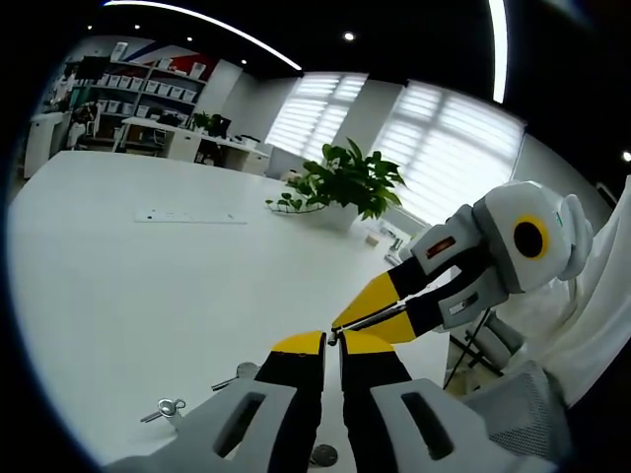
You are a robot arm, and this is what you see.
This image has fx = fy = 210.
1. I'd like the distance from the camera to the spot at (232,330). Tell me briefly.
Looking through the camera, the spot at (232,330) is about 0.220 m away.
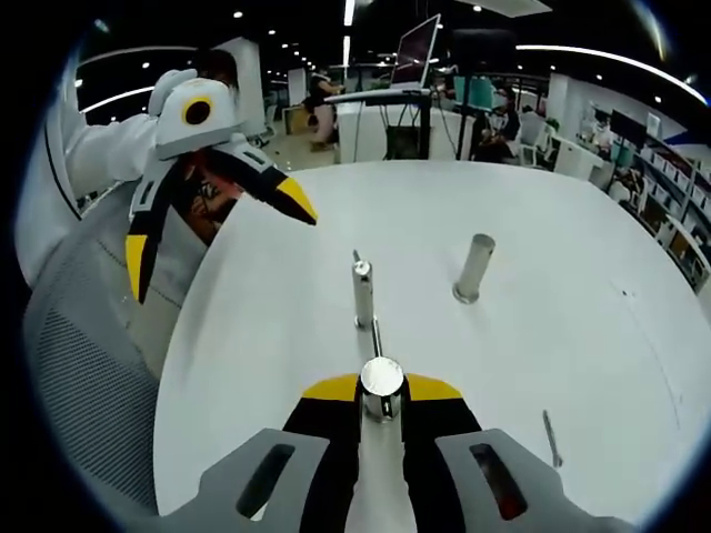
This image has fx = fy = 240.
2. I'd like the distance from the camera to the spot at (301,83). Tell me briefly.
Looking through the camera, the spot at (301,83) is about 3.702 m away.
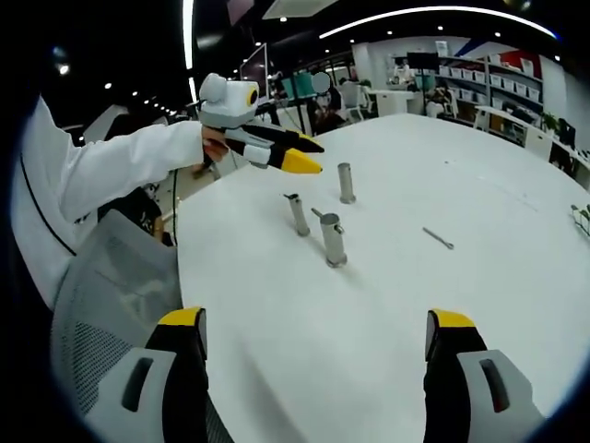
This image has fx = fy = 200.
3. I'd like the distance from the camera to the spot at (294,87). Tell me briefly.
Looking through the camera, the spot at (294,87) is about 1.538 m away.
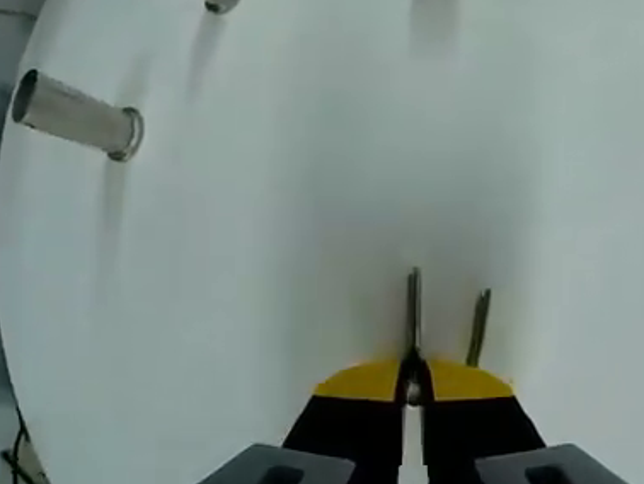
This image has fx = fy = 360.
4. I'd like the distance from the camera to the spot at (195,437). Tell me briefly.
Looking through the camera, the spot at (195,437) is about 0.146 m away.
